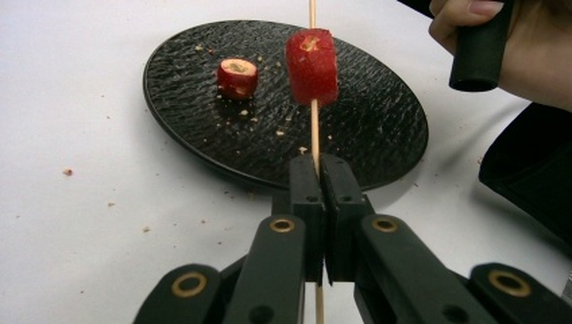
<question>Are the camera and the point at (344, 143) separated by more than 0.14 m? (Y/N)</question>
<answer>Y</answer>
